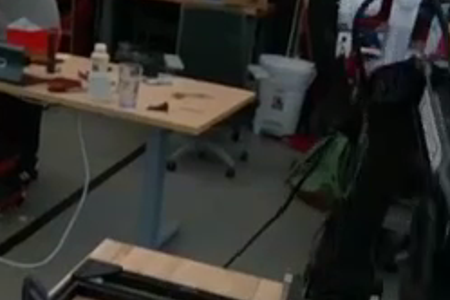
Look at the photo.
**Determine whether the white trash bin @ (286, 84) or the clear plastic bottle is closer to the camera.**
clear plastic bottle

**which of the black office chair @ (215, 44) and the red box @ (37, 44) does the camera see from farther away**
black office chair

